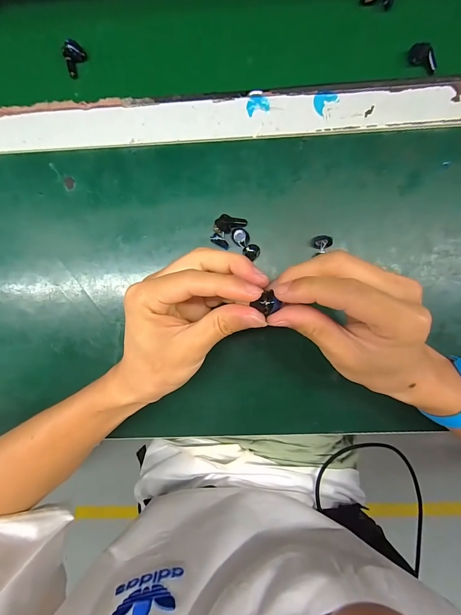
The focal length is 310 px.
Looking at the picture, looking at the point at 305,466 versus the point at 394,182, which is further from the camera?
the point at 305,466

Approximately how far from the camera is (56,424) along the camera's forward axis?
0.824ft

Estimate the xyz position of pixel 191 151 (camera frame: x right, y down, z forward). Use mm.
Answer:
(-39, -156, 307)

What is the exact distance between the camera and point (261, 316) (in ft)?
0.647

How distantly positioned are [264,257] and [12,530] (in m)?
0.331

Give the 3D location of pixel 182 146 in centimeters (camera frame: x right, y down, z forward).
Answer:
(-4.8, -16.0, 30.7)

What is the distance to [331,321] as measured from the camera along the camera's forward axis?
201mm

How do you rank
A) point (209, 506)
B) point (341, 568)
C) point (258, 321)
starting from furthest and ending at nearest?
point (209, 506) → point (341, 568) → point (258, 321)

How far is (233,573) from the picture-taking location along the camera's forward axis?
26.0 cm

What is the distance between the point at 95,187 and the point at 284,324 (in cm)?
24.8

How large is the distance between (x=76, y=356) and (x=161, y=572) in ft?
0.682

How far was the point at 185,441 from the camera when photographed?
0.480 m

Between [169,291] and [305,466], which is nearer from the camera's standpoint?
[169,291]

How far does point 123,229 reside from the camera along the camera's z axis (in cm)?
31.5

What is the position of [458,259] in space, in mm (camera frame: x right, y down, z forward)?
(222, -47, 301)

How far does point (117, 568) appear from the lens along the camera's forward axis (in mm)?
270

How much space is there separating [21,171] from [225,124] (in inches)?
8.44

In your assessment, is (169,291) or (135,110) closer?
(169,291)

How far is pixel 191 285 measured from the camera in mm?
191

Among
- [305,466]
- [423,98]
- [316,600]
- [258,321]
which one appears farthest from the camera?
[305,466]

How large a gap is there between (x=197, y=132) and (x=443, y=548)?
0.656 m

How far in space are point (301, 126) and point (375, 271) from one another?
0.193 m

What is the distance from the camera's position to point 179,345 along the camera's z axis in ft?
0.686
